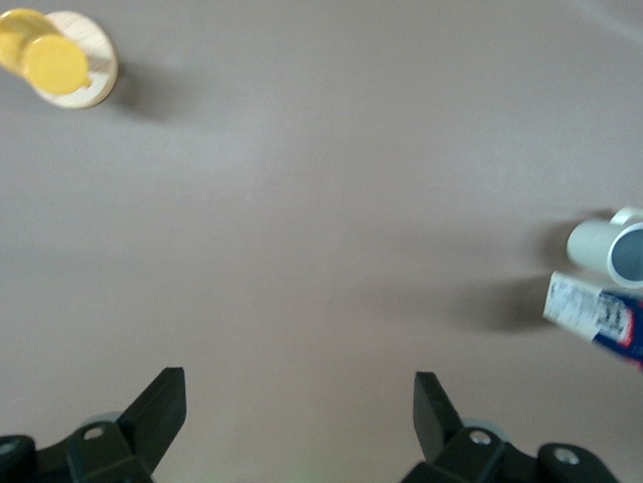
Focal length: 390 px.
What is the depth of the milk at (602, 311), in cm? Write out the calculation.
Actual size ~ 7.7 cm
Endpoints: (587, 341), (613, 291)
Size in the image = sqrt((613 - 587)**2 + (341 - 291)**2) = 56 px
Depth = focal length * actual size / size in the image = 390 * 7.7 / 56 = 53.6 cm
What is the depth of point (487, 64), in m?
0.57
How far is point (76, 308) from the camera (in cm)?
62.9
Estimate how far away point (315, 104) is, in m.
0.58
